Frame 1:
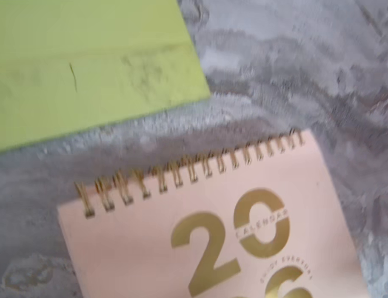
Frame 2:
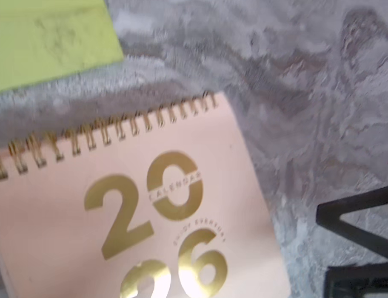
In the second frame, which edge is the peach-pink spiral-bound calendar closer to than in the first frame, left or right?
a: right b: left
b
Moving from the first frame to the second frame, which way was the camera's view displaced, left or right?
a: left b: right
b
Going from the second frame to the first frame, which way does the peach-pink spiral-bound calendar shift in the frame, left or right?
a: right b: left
a
